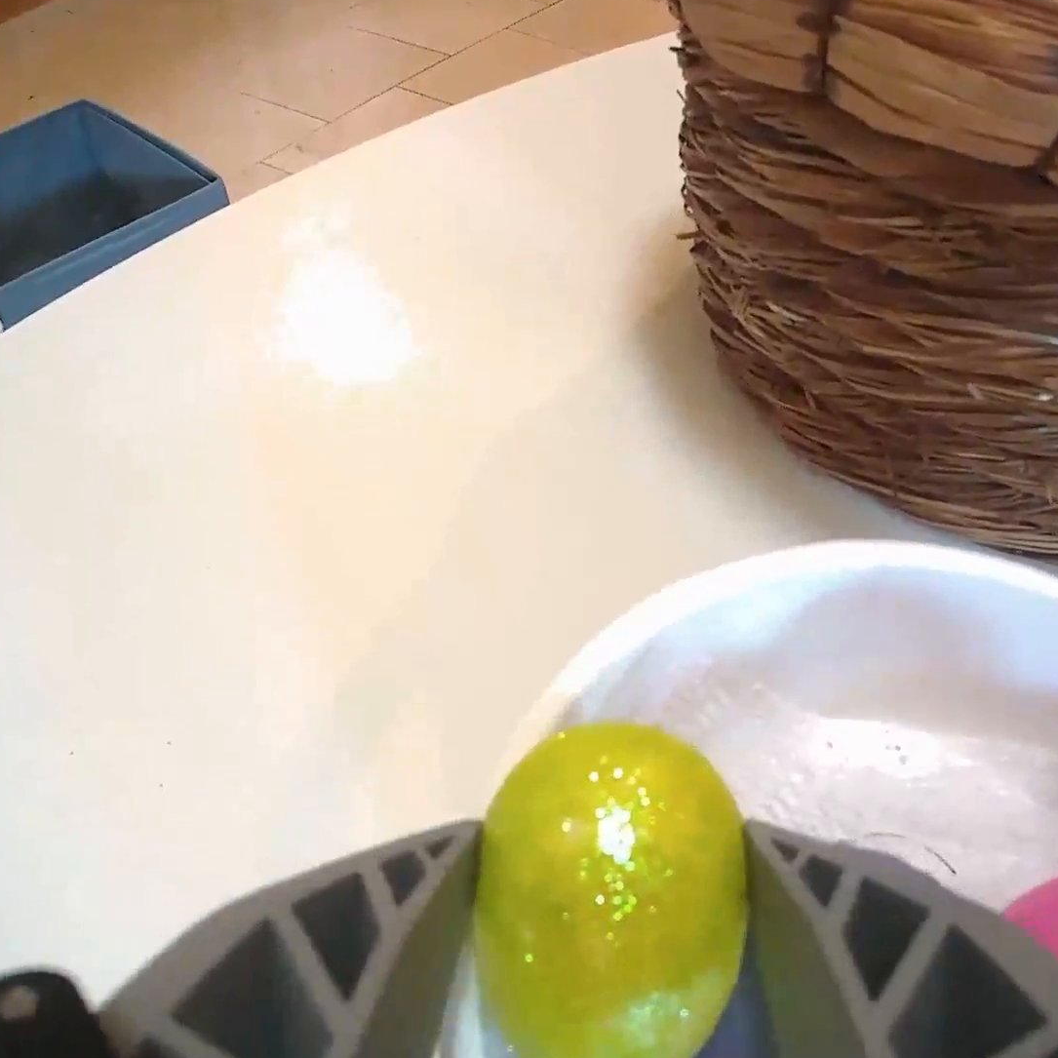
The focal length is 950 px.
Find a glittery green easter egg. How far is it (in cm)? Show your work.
Pixel: (609, 883)
Edges: (475, 896), (745, 926)
Size in the image = √((745 - 475)² + (926 - 896)²) = 272 px
Real size ≈ 3.2 cm
Depth = focal length × real size / size in the image = 950 × 3.2 / 272 = 11.2 cm
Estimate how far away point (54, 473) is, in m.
0.233
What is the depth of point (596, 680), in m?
0.145
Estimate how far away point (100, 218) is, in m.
1.360
